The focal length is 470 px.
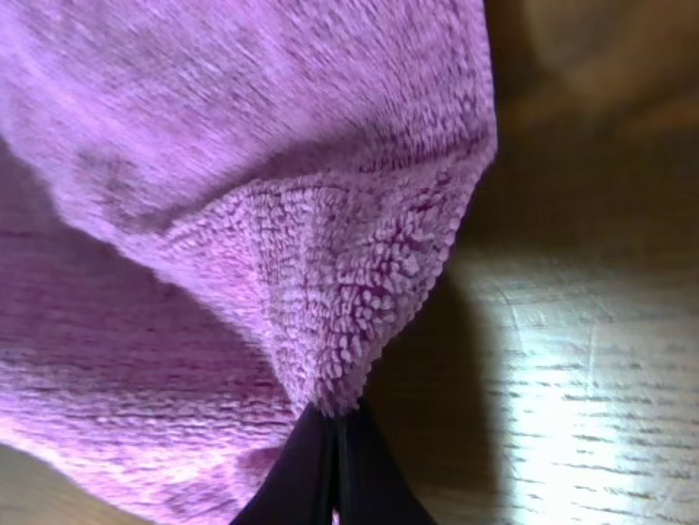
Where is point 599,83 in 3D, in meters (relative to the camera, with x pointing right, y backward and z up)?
(0.047, -0.090, 0.034)

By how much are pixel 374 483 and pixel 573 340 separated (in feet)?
0.21

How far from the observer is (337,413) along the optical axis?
8.6 cm

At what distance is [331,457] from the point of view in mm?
73

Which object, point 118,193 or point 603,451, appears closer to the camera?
point 603,451

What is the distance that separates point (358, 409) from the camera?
8.6 cm

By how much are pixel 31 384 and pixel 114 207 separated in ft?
0.22

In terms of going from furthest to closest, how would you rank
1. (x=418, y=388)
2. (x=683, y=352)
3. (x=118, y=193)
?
(x=118, y=193) → (x=418, y=388) → (x=683, y=352)

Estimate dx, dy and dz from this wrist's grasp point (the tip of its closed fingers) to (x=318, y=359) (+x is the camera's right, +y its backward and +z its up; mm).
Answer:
(-3, -1, 15)

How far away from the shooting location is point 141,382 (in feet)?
0.48

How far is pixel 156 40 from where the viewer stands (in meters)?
0.14

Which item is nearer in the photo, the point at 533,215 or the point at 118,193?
the point at 533,215

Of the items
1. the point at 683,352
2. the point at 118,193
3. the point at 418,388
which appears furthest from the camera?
the point at 118,193

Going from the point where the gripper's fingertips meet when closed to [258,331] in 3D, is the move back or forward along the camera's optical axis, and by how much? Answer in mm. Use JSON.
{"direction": "forward", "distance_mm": 45}

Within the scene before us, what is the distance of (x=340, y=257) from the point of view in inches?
4.06

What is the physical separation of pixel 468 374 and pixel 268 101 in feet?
0.29

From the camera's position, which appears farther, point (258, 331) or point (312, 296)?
point (258, 331)

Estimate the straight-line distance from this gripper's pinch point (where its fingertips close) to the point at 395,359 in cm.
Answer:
4.2

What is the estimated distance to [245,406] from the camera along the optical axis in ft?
0.44

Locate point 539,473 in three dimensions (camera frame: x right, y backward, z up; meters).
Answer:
(0.048, -0.120, -0.053)

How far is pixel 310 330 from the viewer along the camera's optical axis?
0.334 feet

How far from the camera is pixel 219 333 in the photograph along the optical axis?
147 mm

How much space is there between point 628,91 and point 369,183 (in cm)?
5.3

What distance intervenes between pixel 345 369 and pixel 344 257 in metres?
0.02

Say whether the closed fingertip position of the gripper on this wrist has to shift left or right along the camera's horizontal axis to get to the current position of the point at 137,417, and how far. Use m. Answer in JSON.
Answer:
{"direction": "left", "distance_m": 0.062}

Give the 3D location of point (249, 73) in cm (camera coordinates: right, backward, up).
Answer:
(-2.6, -12.4, 5.0)

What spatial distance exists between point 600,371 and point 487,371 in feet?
0.08
